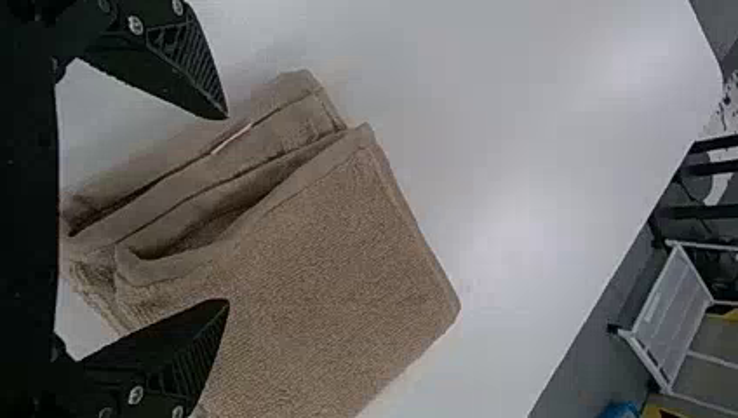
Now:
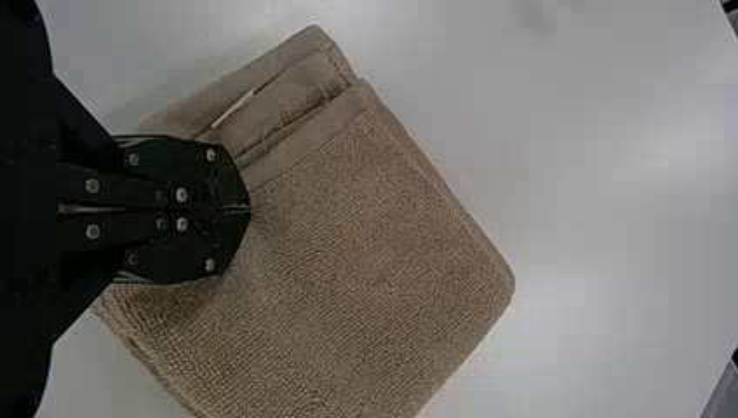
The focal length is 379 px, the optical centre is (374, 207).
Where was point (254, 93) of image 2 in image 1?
moved
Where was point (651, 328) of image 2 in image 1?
[558, 220]
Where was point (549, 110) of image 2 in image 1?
[448, 22]
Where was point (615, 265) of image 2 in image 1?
[521, 167]
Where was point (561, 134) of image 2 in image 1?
[462, 46]
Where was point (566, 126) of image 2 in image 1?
[467, 37]
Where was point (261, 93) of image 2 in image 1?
moved
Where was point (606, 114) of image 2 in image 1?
[510, 22]
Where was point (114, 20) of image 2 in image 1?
out of view
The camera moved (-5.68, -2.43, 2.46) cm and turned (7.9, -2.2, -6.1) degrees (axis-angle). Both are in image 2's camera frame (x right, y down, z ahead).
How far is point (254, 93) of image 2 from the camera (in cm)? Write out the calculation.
Same point in image 1: it moved, so can't triangulate
Depth by eye ≈ 21.6 cm
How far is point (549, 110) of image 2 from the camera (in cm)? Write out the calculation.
Same point in image 1: (448, 22)
Lens distortion: small
With the camera's turn undone = (448, 22) rotated by (-7.9, 2.2, 6.1) degrees = (475, 91)
Parallax in x = 475 − 549 = -74 px
Pixels from centre = 475 − 374 = 101 px
Depth = (focal length × move right − pixels from centre × move ahead) ÷ parallax = (379 × (-5.68) − 101 × 2.46) ÷ (-74) = (-2152.72 − 248.46) ÷ (-74) = -2401.18 ÷ (-74) = 32.4 cm
